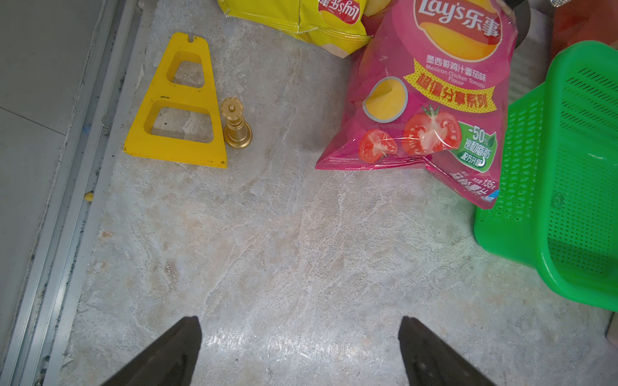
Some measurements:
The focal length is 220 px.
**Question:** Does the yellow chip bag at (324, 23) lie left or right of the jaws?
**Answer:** Right.

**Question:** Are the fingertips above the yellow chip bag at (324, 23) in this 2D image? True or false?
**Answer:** False.

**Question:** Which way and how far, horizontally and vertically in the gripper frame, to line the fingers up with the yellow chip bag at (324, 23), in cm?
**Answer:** Right 2cm / up 14cm.

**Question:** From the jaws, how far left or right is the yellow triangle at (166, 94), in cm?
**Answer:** Left 14cm.

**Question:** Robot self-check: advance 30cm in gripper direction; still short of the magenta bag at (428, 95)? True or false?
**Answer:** False.

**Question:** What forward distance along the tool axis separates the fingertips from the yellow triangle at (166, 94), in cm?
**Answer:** 18cm.

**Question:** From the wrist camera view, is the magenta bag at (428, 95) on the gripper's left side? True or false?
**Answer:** False.

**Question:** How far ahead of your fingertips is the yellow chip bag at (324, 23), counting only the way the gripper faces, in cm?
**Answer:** 21cm.

